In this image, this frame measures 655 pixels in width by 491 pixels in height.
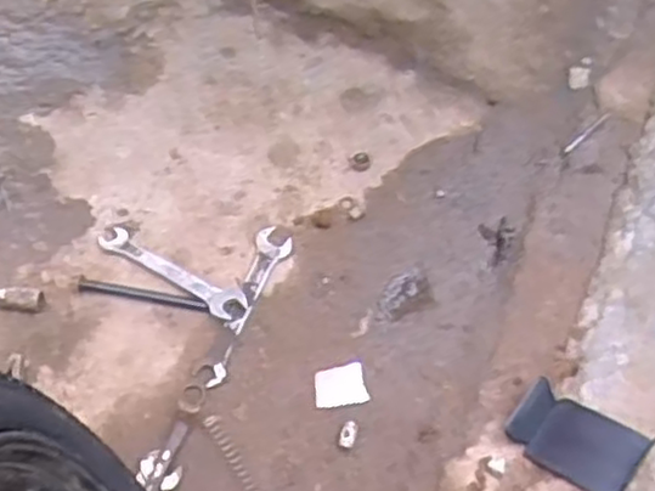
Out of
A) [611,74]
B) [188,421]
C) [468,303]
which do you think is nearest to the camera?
[188,421]

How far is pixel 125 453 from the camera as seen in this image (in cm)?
66.5

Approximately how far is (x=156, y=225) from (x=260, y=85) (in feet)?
0.623

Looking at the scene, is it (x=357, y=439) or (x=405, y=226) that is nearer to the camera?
(x=357, y=439)

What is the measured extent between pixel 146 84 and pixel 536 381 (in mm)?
476

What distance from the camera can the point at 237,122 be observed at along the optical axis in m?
0.828

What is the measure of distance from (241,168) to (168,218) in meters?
0.086

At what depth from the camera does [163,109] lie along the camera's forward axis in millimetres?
828

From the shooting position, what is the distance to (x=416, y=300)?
2.440ft

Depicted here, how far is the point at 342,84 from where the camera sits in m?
0.853

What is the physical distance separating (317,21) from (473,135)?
210 mm

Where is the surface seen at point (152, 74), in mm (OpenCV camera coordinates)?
(-180, -175, 849)

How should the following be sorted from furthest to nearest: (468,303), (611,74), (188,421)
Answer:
(611,74), (468,303), (188,421)

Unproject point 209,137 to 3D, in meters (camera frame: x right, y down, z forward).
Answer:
(-0.116, -0.106, 0.816)

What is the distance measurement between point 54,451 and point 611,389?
0.435 m

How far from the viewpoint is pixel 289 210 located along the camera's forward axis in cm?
78.1

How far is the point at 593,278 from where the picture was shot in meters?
0.744

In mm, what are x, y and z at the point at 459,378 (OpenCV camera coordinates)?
(112, 113, 710)

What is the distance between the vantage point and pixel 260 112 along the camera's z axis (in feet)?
2.745

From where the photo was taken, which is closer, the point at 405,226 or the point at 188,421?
the point at 188,421

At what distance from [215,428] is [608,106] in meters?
0.500

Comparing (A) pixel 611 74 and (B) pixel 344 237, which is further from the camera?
(A) pixel 611 74

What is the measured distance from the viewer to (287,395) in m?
0.699
